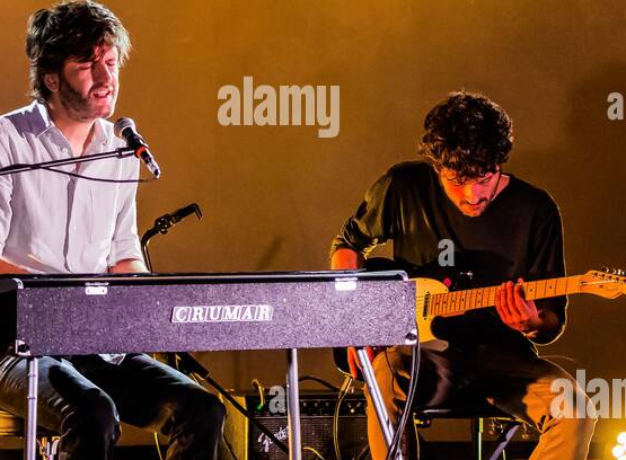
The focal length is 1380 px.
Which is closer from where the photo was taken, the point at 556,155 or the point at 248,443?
the point at 248,443

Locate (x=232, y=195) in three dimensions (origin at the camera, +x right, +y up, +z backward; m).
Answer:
(-0.32, 0.14, -5.50)

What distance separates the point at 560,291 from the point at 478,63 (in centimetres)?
137

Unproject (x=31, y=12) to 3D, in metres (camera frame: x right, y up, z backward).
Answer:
(-1.12, 0.86, -5.41)

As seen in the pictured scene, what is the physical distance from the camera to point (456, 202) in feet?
15.9

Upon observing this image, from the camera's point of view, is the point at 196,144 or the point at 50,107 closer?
the point at 50,107

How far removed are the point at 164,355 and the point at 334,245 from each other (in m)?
0.71

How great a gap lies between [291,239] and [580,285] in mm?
1331

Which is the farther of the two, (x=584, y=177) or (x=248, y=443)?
(x=584, y=177)

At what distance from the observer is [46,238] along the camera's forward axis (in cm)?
404

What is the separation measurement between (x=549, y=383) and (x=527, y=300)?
0.28 meters

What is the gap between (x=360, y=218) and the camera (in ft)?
16.3

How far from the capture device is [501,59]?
5657 mm

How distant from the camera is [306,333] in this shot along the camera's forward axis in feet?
11.3

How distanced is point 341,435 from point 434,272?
655 millimetres

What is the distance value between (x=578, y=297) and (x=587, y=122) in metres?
0.72

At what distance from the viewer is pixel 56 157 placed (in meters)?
4.05

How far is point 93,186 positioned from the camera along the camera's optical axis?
4147mm

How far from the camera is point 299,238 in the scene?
5.54m

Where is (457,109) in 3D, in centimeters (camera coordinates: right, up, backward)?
(50, 42, -476)

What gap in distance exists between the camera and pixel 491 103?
15.7ft
